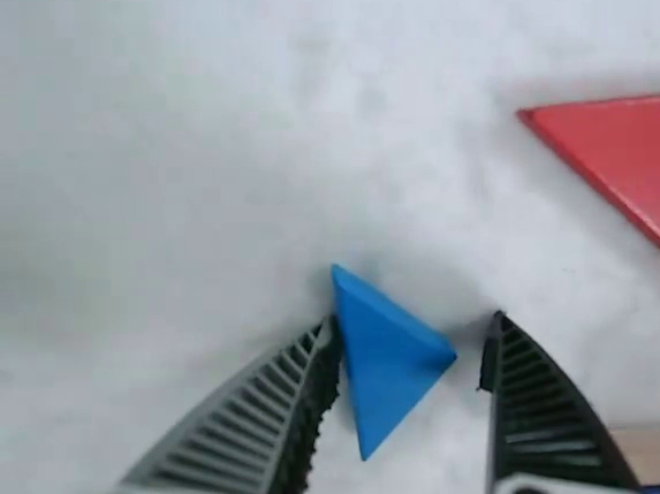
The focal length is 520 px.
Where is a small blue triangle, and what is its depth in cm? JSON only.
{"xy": [386, 362], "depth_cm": 12.7}
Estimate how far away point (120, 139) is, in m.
0.118
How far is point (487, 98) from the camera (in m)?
0.117
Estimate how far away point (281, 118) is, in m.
0.117
